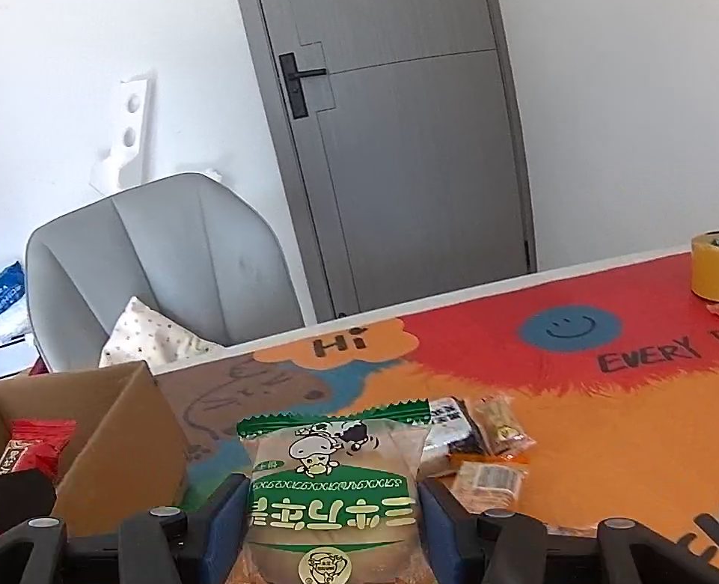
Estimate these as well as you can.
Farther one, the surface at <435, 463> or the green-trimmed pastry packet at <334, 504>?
the surface at <435, 463>
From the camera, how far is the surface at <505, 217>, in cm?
roughly 204.5 centimetres
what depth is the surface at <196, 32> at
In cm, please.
roughly 170.1 centimetres
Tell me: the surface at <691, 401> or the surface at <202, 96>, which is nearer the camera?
the surface at <691, 401>
